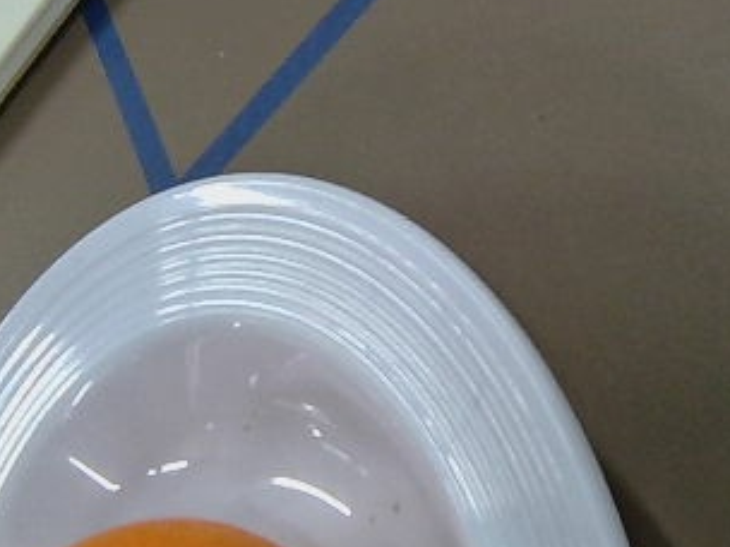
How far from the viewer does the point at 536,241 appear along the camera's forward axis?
0.222 m

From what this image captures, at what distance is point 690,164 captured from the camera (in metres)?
0.202

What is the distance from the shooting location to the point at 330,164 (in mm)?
269

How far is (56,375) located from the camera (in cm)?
27.1

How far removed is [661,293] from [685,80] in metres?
0.042

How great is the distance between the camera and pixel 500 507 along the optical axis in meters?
0.173

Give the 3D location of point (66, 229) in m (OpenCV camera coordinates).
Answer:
(-0.090, -0.014, 0.343)

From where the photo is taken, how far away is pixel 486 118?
0.239m

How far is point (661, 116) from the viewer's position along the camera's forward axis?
20.9 centimetres

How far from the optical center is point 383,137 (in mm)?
259

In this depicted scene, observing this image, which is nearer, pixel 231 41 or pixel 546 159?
pixel 546 159

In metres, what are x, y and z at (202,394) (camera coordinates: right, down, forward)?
(-0.035, 0.026, 0.248)

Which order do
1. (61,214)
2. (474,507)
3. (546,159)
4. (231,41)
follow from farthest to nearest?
(61,214), (231,41), (546,159), (474,507)

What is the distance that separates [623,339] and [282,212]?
7.1 centimetres

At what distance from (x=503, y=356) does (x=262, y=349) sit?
2.69 inches

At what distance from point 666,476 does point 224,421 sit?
0.326 ft

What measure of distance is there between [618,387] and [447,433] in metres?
0.038

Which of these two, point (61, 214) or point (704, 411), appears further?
point (61, 214)

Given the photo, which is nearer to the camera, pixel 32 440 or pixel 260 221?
pixel 260 221

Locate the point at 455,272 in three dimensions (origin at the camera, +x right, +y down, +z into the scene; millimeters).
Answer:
(15, 0, 186)

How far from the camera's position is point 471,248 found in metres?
0.233

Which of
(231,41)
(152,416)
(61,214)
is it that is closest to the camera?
(152,416)

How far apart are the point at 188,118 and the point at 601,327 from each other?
15.0 cm
